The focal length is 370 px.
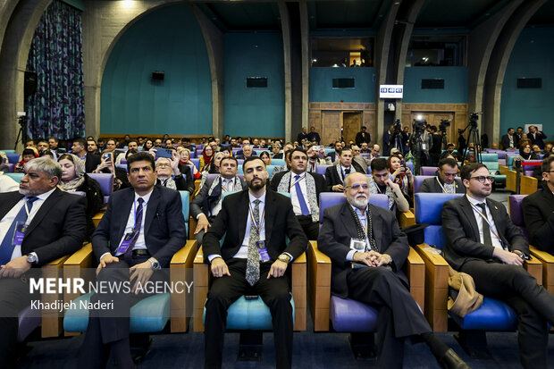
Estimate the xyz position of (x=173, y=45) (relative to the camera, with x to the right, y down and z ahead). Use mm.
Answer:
(-3693, -4988, 13141)

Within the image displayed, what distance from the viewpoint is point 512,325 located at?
6.61 ft

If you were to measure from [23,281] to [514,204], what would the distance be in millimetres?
3363

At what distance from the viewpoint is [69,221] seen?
2373 millimetres

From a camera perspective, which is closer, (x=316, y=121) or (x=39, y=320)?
(x=39, y=320)

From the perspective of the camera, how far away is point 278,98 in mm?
14164

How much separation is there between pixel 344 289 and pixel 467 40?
14.4 m

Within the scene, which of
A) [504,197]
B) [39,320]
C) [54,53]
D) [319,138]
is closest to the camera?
[39,320]

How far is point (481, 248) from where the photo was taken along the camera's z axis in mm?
2352

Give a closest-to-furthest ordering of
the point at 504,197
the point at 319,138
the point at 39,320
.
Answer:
the point at 39,320, the point at 504,197, the point at 319,138

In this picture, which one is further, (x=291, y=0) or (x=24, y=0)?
(x=291, y=0)

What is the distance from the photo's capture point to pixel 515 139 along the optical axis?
12281mm

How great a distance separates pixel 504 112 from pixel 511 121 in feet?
1.48

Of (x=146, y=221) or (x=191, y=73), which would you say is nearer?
(x=146, y=221)

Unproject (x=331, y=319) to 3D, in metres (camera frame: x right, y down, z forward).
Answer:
(0.32, 0.80, 2.18)

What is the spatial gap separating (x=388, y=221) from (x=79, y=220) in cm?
206

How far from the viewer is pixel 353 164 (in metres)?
4.87

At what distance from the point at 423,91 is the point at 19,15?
41.3ft

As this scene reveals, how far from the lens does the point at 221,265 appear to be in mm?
2176

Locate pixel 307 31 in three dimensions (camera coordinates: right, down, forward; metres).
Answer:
(1.00, -4.97, 11.95)

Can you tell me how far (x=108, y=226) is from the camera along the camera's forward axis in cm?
242

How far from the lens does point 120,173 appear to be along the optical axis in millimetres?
4223

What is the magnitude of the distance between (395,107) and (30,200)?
41.7 ft
